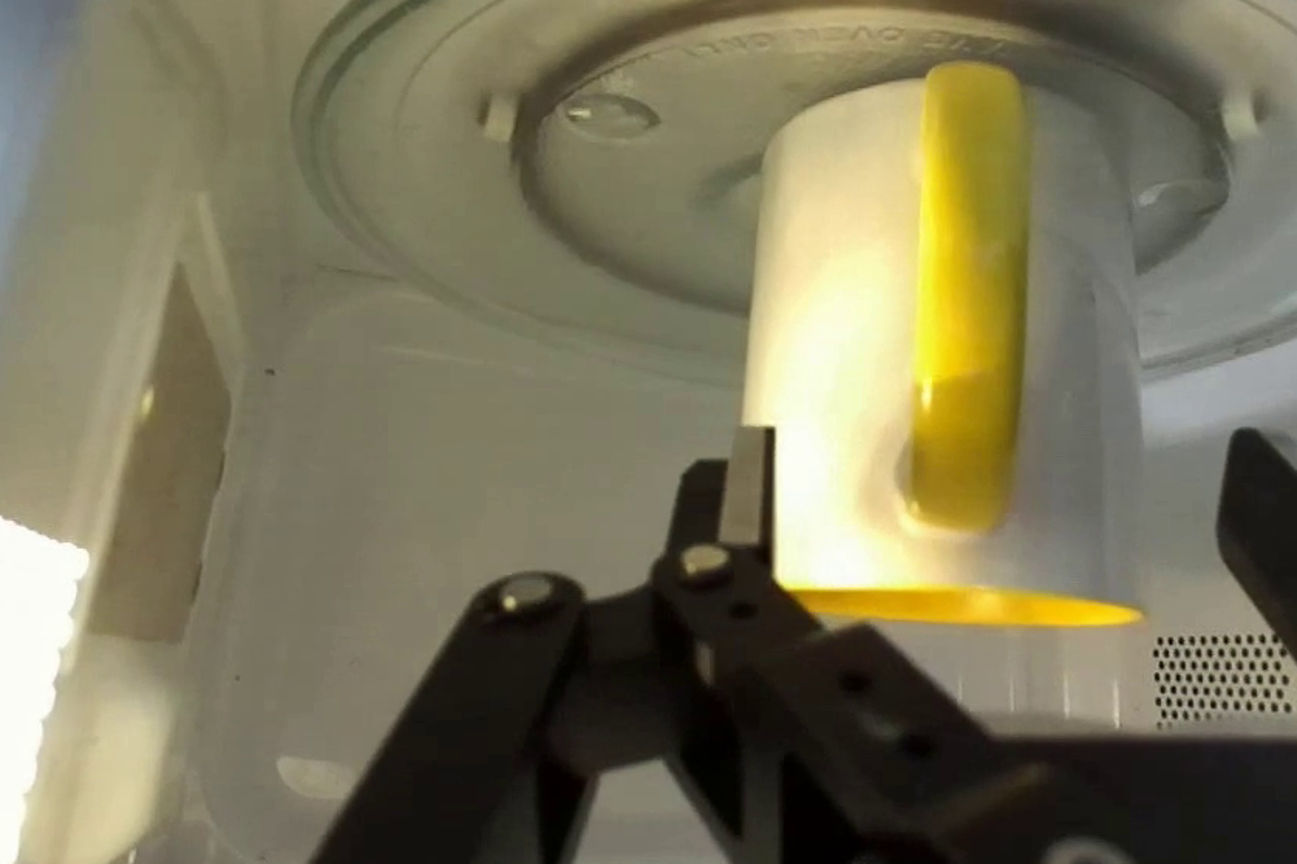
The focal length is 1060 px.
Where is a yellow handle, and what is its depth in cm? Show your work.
Pixel: (976, 107)
Edges: (963, 529), (977, 64)
Apparent span = sqrt((977 - 963)^2 + (529 - 64)^2) = 465 px
Real span: about 8.3 cm
Depth = focal length * real span / apparent span = 1060 * 8.3 / 465 = 18.9 cm
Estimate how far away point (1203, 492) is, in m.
0.361
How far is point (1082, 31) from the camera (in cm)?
19.5
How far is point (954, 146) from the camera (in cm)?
18.5
